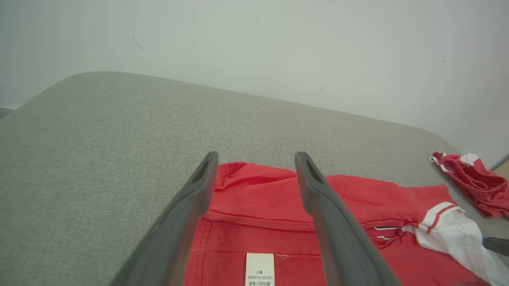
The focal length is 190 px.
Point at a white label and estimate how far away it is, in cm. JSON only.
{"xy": [259, 260], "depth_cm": 17.0}
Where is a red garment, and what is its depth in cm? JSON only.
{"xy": [257, 221], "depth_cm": 18.1}
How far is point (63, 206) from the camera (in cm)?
17.9
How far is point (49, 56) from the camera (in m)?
0.52
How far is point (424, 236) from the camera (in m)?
0.22
